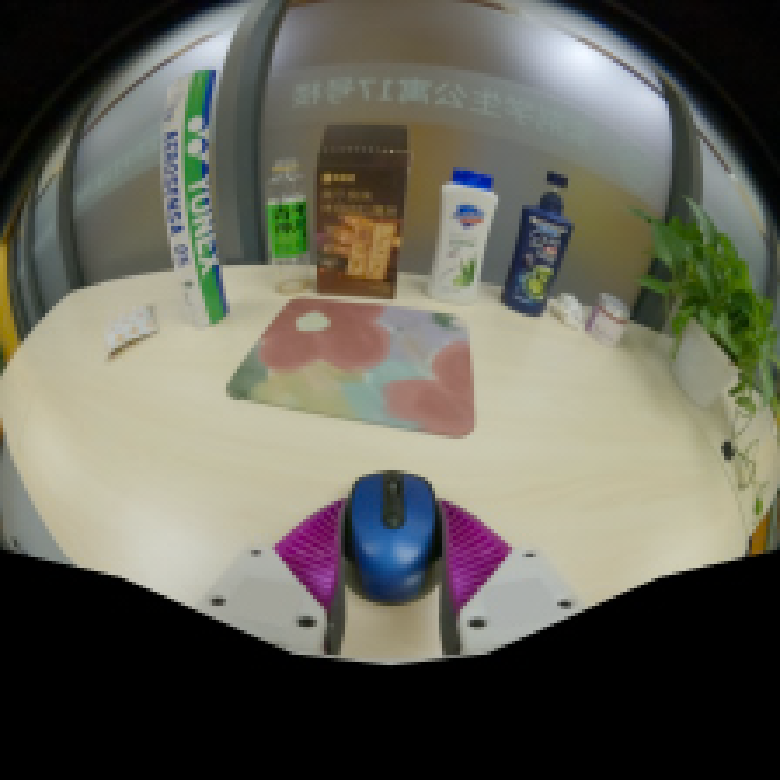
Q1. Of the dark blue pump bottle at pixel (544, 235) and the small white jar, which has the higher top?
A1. the dark blue pump bottle

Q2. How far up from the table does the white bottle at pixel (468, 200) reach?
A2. approximately 0.19 m

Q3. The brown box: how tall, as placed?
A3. approximately 0.25 m

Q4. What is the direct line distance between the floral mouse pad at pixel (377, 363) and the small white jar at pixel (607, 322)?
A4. approximately 0.38 m

